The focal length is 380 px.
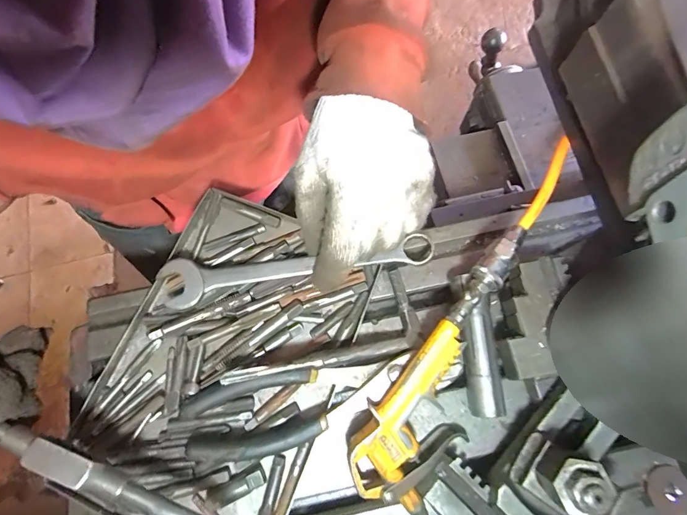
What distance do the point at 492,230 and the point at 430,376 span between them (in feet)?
0.495

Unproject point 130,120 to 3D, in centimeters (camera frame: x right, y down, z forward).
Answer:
(-14.6, -9.3, 25.4)

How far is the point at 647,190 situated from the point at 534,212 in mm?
102

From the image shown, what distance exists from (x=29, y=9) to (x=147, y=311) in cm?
21.5

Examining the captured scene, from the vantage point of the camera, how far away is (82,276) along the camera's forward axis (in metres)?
1.192

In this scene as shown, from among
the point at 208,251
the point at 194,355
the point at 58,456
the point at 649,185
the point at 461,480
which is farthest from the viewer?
the point at 208,251

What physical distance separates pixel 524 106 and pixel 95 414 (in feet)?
2.155

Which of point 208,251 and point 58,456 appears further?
point 208,251

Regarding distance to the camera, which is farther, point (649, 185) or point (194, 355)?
point (194, 355)

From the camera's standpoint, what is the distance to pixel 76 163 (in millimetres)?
264

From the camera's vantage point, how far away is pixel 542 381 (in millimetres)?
289

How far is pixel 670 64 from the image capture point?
214 mm

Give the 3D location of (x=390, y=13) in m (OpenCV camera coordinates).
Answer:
(0.030, -0.158, 0.244)

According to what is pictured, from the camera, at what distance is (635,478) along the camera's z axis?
272mm

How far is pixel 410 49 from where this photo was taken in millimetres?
263

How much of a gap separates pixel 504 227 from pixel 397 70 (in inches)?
6.67

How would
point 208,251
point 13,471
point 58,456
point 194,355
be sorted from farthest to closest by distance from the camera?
1. point 13,471
2. point 208,251
3. point 194,355
4. point 58,456

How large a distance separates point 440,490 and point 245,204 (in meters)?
0.267

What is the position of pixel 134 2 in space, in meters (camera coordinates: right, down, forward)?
(-0.098, -0.119, 0.174)

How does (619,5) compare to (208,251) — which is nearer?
(619,5)

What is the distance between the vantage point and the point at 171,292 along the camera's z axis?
31.8cm

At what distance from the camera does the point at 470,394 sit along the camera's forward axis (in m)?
0.283

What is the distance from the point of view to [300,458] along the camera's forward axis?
0.274 meters
